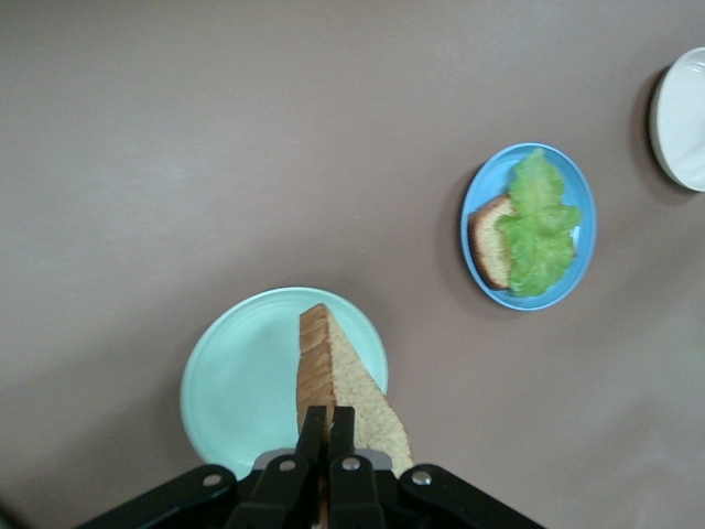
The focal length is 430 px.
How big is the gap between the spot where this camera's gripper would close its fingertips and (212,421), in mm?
285

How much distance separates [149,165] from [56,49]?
0.374 feet

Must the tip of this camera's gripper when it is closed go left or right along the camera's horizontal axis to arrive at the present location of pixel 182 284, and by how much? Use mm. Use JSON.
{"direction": "left", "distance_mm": 153}

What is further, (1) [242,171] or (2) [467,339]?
(2) [467,339]

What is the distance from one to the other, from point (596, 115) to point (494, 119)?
0.548ft

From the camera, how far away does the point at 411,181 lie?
1.562 feet

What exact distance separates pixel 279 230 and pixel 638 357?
1.820 ft

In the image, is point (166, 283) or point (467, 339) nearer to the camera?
point (166, 283)

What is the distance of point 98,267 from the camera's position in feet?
1.227

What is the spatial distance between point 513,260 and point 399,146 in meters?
0.186

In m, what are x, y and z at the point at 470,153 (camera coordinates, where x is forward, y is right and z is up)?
(0.500, 0.135, 0.135)

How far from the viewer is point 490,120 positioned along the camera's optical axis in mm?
507

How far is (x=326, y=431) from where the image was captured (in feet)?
0.477

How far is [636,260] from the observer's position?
0.608m

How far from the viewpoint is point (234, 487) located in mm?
111

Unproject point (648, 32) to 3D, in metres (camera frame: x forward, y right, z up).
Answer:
(0.586, 0.404, 0.327)

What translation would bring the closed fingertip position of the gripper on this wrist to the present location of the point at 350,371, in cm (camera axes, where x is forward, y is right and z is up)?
(2.9, 0.8, 1.6)

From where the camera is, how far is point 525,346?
0.548 m

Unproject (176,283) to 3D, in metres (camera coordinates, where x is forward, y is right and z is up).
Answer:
(0.397, -0.168, -0.014)

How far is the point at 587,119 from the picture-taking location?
559 millimetres

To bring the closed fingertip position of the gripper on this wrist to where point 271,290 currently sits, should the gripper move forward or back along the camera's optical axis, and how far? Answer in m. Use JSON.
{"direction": "forward", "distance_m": 0.264}

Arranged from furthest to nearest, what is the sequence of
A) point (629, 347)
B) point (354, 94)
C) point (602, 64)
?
point (629, 347) → point (602, 64) → point (354, 94)

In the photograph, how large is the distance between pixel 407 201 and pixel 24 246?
0.360 metres

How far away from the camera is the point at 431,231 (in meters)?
0.489

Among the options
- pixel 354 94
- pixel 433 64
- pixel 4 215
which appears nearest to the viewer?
pixel 4 215

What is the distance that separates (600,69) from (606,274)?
0.901 ft

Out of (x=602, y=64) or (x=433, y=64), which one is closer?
(x=433, y=64)
